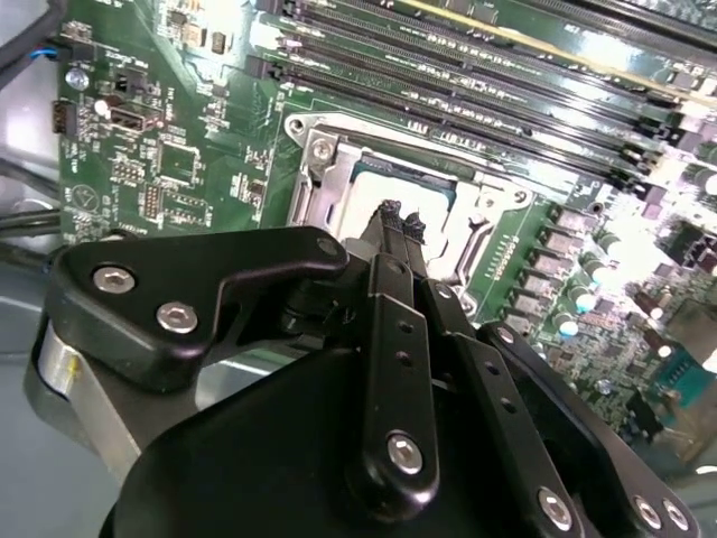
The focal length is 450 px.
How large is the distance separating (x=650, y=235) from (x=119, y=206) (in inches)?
9.03

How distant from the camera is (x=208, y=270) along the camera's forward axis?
0.08 metres

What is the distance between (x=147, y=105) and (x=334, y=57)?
78 millimetres

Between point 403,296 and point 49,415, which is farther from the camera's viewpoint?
point 403,296

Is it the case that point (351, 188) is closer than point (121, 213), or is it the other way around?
point (351, 188)

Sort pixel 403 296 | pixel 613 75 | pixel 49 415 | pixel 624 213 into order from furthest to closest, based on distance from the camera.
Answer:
pixel 624 213, pixel 613 75, pixel 403 296, pixel 49 415

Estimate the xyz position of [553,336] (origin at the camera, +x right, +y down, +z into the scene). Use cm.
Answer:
(9.4, 3.3, 21.0)

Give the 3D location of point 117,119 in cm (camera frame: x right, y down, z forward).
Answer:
(-9.1, -5.6, 16.7)

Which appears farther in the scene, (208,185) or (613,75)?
(208,185)

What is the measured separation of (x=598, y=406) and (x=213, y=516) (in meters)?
0.23

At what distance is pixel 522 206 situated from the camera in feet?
0.60

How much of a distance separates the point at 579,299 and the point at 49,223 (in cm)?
24.9

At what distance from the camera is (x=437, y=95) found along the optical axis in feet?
0.54

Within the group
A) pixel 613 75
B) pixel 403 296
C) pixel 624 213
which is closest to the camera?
pixel 403 296

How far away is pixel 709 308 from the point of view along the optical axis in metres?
0.19

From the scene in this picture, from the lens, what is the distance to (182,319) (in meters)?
0.07

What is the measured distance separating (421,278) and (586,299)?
100 millimetres

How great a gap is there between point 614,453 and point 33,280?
26.6cm

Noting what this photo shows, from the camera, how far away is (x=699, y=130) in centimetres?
14.8

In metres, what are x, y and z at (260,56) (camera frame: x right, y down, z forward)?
(-0.033, -0.072, 0.152)

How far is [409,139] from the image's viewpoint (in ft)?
0.56

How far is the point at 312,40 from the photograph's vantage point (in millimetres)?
157

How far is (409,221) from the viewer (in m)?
0.16
